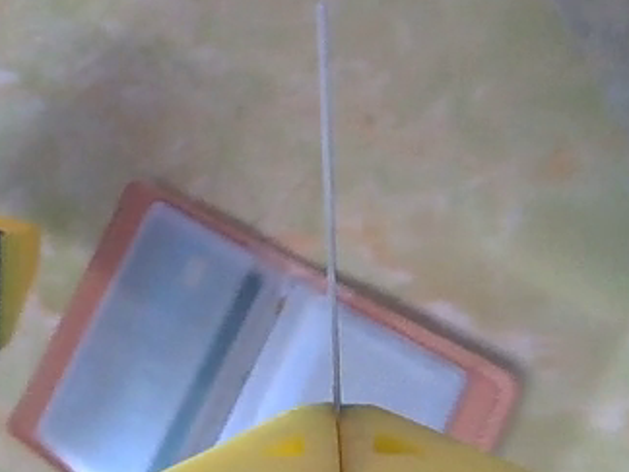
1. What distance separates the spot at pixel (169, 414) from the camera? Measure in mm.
267 millimeters
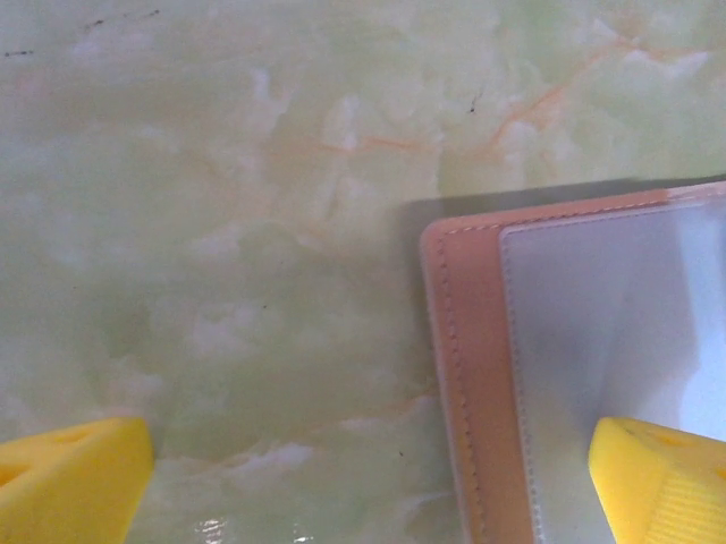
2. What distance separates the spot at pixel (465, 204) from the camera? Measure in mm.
102 millimeters
